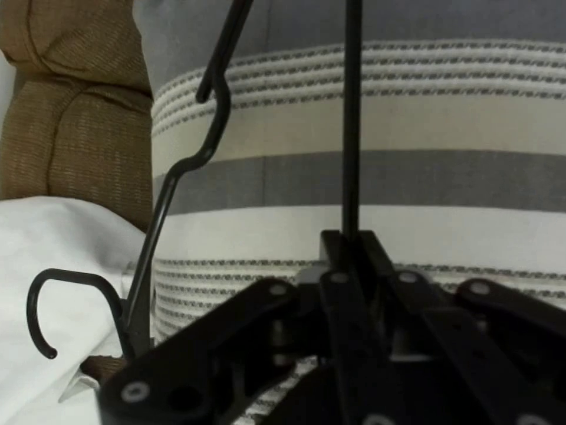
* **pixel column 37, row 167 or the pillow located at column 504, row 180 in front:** The pillow located at column 504, row 180
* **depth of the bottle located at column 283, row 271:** Not in the image
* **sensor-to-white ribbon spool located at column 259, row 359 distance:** White ribbon spool not found
